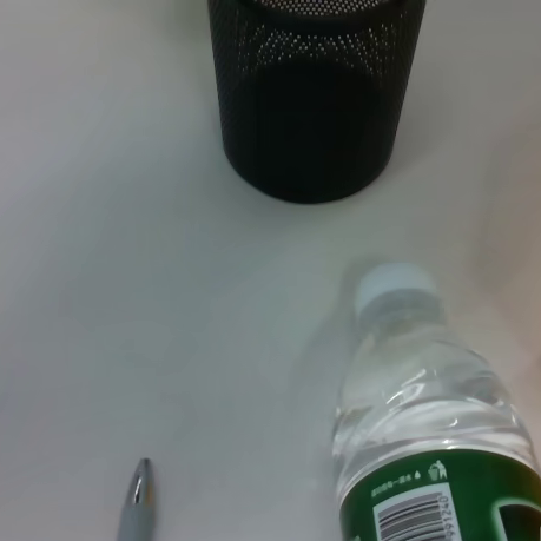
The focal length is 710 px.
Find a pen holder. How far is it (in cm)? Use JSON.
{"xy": [315, 94], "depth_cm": 25.5}
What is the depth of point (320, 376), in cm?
27.2
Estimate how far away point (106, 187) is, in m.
0.312
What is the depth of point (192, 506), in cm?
24.8
